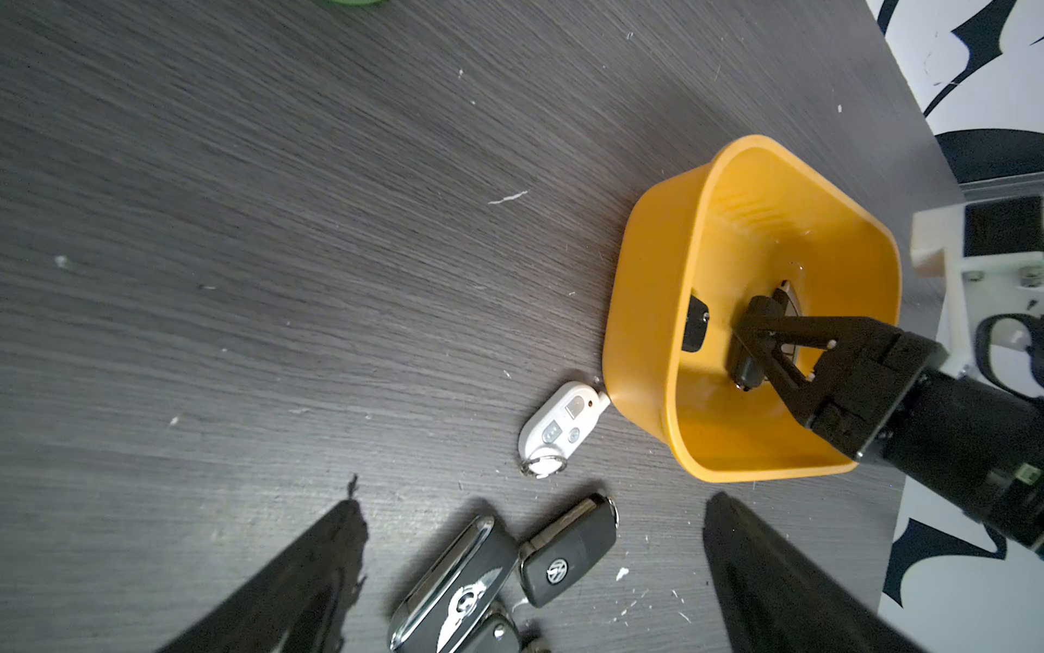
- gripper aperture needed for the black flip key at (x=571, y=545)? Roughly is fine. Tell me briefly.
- Just about 3 centimeters.
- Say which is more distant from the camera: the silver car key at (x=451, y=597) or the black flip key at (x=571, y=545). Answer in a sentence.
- That would be the black flip key.
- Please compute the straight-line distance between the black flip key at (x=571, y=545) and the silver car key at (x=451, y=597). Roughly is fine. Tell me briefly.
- Roughly 7 centimeters in a straight line.
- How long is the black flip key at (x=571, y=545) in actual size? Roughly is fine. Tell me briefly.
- 7 centimeters.
